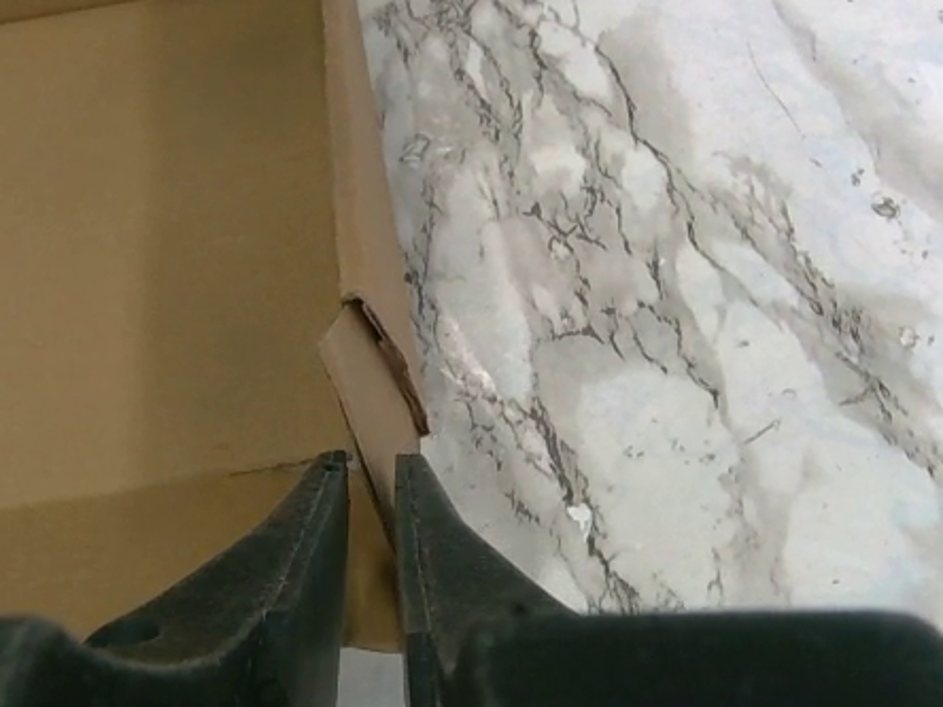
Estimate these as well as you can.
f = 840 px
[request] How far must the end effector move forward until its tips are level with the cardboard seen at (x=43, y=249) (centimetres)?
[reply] In the gripper's forward direction, the gap from the tips to the cardboard seen at (x=43, y=249) measures 11 centimetres.
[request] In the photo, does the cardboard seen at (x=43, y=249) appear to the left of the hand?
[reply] Yes
